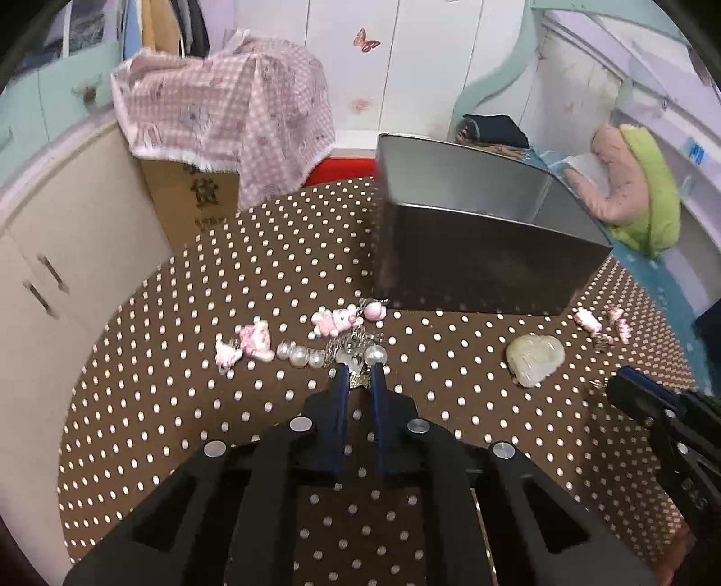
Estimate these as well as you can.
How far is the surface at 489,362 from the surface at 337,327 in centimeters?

8.7

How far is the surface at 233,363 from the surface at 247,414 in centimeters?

2.7

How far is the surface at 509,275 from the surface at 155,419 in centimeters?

20.4

